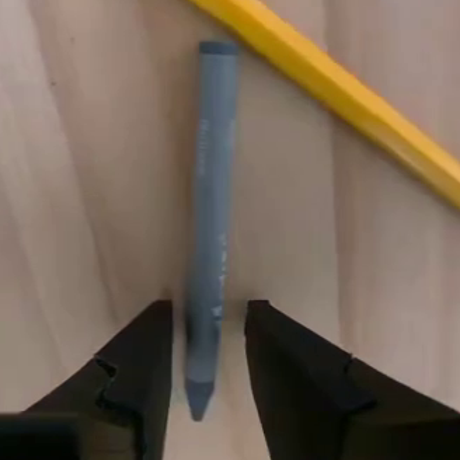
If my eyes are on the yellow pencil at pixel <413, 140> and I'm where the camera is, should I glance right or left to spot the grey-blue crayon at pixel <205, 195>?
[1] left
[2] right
1
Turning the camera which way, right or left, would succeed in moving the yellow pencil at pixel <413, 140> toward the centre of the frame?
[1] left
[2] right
2
